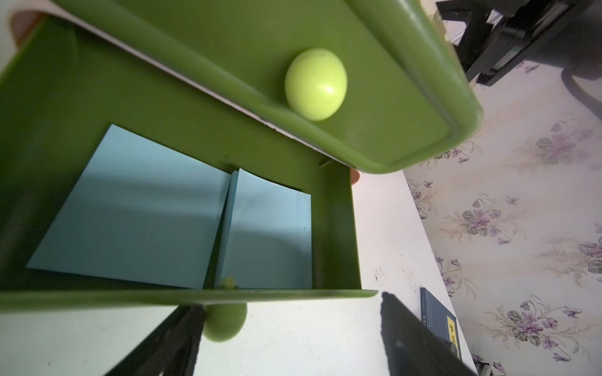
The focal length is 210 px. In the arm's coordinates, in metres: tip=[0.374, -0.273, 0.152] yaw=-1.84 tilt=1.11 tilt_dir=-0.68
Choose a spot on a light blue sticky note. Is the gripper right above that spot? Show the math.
Light blue sticky note: at (134, 225)
Where the gripper would land: (201, 306)
Offset right in the picture ≈ -0.068 m
Offset up in the picture ≈ 0.044 m
Picture right, in the arm's axes = (cos(yaw), sin(yaw)) = (cos(-1.84), sin(-1.84)) = (-0.266, -0.964)
Picture up, in the arm's axes = (-sin(yaw), cos(yaw)) = (0.964, -0.266)
Move = offset right × picture right + offset up × picture up = -0.068 × (-0.266, -0.964) + 0.044 × (0.964, -0.266) = (0.061, 0.054) m
Target = tip + move = (0.374, -0.273) + (0.061, 0.054) = (0.435, -0.219) m
Length of the move = √(0.061² + 0.054²) = 0.081 m
Lined up (within 0.02 m)? 0.081 ≥ 0.02, so no
